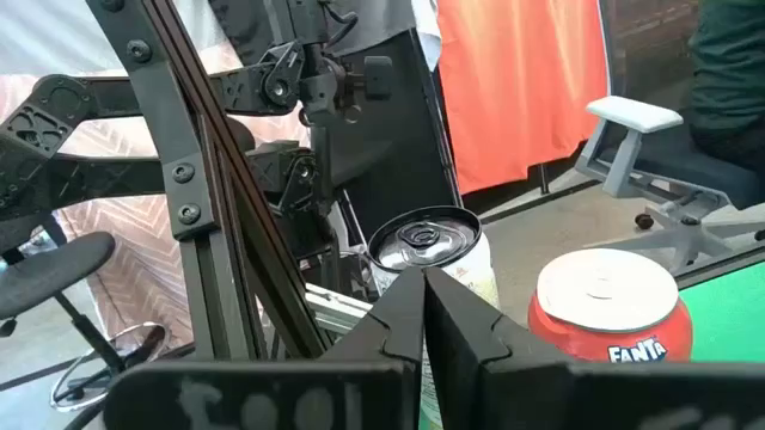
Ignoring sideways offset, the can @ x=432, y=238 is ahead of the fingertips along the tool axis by 2.6 inches.
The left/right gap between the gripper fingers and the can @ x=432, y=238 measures 0.4 inches to the right.
